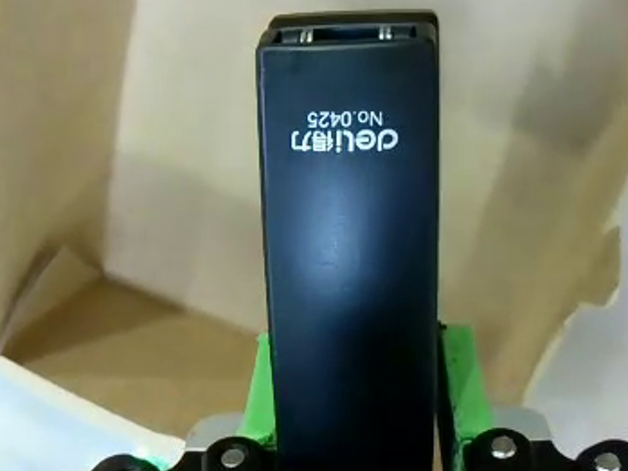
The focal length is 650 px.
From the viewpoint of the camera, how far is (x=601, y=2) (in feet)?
0.656

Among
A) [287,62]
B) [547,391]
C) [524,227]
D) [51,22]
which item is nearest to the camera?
[287,62]

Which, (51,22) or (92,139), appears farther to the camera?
(92,139)

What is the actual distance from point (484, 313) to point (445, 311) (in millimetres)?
17

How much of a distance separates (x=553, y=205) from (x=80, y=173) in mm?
188

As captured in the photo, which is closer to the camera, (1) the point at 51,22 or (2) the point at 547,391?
(1) the point at 51,22

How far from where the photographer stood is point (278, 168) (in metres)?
0.100

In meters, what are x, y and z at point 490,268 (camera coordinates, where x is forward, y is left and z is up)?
(0.254, -0.070, -0.013)

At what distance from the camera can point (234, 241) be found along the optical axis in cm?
28.1

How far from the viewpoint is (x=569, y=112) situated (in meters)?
0.219

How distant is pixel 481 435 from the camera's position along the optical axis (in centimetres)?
10.4

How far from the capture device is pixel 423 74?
0.095 metres

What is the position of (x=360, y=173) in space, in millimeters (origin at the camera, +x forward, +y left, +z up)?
(99, -7, 9)

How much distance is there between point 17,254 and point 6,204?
0.025m

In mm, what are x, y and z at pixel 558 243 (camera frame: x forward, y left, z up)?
(230, -90, -3)

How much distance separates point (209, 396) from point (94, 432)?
242mm

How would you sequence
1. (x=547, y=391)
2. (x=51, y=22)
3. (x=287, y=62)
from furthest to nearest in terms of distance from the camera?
(x=547, y=391)
(x=51, y=22)
(x=287, y=62)

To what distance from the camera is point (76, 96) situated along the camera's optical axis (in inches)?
9.17

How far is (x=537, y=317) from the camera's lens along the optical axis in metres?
0.219

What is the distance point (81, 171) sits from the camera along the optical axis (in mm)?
258

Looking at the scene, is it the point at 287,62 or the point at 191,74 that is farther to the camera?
the point at 191,74

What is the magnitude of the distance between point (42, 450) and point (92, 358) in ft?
0.684

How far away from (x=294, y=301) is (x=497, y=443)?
0.134 feet
